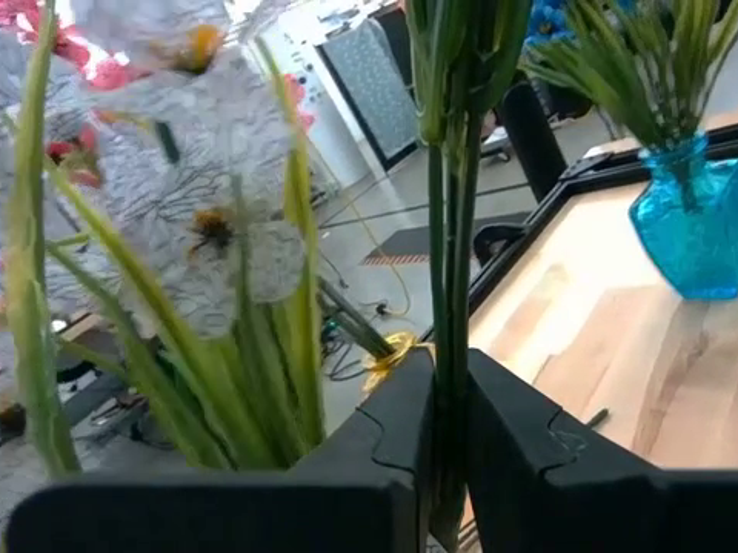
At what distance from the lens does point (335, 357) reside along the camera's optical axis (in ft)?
8.654

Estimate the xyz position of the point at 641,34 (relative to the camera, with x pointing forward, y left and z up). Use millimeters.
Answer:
(299, -170, 151)

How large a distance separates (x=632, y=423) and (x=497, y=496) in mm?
297

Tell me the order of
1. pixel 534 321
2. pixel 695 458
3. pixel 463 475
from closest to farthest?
pixel 463 475, pixel 695 458, pixel 534 321

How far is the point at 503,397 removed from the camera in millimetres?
78

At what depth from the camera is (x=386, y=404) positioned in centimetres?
7.6

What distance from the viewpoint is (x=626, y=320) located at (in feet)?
1.324

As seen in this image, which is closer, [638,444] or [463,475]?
[463,475]

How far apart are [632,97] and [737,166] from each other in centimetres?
10.2

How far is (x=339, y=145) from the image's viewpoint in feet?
19.201

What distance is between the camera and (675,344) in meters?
0.353

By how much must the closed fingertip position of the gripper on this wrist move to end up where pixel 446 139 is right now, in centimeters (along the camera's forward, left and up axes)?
(-3.3, 0.5, 4.1)

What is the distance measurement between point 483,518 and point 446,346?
2.9 centimetres

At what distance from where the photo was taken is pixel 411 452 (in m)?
0.062

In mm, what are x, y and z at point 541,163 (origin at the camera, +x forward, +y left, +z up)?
(1525, -541, 353)

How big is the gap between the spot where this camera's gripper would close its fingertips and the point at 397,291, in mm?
2844

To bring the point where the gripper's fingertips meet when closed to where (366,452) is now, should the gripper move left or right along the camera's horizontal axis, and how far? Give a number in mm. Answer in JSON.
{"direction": "left", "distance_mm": 17}

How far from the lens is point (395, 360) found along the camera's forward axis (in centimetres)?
36.0

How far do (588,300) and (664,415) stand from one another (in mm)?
165

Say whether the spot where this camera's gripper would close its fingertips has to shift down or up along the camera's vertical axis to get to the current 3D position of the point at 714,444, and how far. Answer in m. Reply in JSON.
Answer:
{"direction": "down", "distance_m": 0.078}

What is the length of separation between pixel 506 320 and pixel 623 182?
0.926ft

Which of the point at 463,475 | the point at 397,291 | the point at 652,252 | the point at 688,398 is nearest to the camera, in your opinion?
the point at 463,475

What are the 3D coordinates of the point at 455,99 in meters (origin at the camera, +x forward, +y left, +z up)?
(0.073, -0.013, 0.026)

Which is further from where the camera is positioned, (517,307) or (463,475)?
(517,307)

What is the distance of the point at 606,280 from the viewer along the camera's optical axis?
467mm

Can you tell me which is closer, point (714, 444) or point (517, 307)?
point (714, 444)
